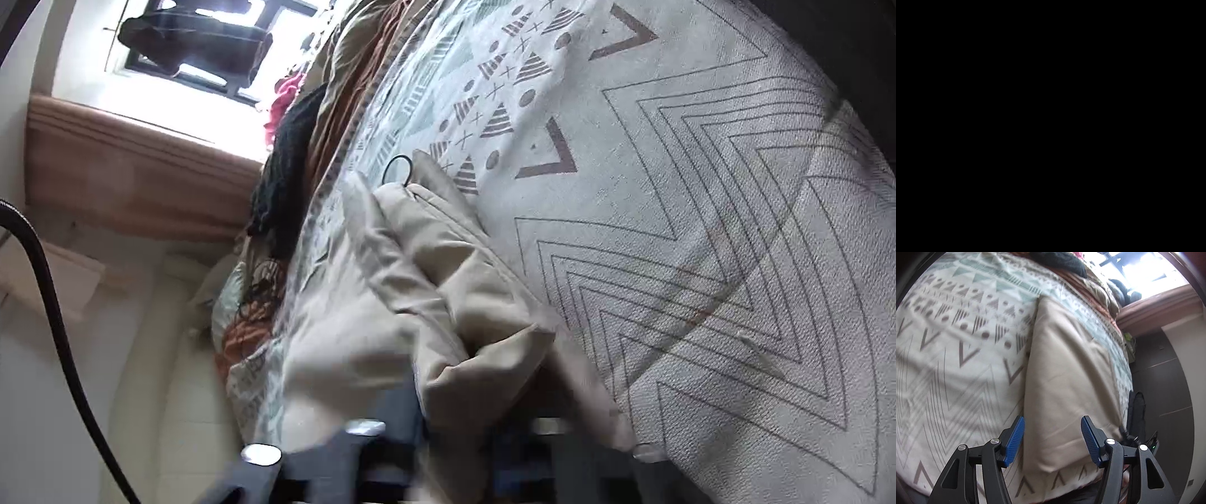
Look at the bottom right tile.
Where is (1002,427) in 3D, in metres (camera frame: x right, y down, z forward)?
(-0.069, 0.057, 0.151)

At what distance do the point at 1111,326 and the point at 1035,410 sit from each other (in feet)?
2.901

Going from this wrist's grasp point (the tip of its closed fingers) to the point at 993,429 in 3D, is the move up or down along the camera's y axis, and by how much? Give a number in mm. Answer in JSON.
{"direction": "down", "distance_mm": 23}

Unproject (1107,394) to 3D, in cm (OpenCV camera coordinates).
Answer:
(13.9, 1.7, 27.2)

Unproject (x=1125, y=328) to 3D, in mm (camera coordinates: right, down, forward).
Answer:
(1062, -840, 1328)

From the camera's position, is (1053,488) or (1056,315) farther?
(1056,315)

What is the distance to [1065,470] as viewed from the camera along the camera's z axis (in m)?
0.202

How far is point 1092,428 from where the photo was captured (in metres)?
0.094

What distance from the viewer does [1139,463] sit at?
49 mm

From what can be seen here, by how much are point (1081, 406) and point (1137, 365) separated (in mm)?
1798

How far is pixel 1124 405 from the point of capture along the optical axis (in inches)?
19.50

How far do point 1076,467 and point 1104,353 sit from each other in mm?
334

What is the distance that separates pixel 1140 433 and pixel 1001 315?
710 millimetres

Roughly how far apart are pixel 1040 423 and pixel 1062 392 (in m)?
0.059

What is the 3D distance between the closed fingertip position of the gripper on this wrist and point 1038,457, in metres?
0.066

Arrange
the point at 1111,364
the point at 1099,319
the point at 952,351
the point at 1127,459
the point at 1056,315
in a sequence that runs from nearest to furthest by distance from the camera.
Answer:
the point at 1127,459, the point at 952,351, the point at 1056,315, the point at 1111,364, the point at 1099,319

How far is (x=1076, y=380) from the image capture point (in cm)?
20.9

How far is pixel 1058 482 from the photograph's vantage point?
0.593 feet

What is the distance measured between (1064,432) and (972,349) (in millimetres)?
187

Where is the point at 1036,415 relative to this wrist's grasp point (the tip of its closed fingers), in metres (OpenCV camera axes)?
(-0.020, 0.004, 0.022)

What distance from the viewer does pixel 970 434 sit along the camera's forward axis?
0.375ft

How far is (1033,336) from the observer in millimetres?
212

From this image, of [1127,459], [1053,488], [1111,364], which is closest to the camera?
[1127,459]

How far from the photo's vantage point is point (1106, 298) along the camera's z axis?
2.525ft

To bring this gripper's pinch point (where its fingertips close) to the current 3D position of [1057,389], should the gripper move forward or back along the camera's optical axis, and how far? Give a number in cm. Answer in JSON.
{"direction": "forward", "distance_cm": 4.7}

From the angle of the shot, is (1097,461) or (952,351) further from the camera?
(952,351)

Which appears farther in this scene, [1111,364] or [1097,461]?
[1111,364]
